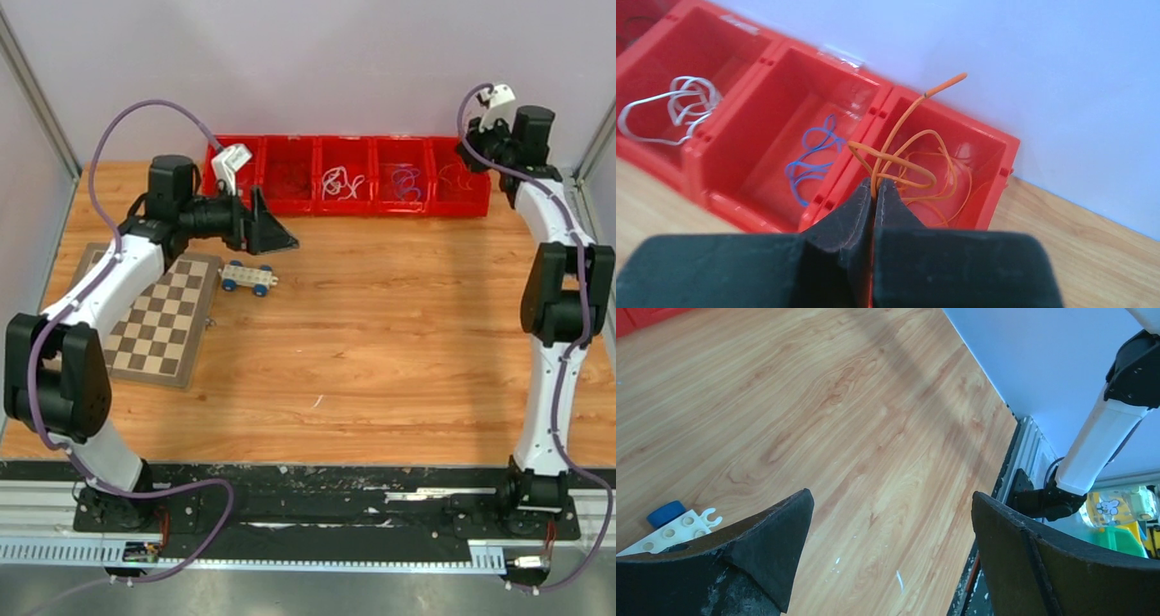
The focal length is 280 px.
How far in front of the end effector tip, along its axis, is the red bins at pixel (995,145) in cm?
7.5
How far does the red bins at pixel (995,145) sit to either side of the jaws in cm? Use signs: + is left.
-10.0
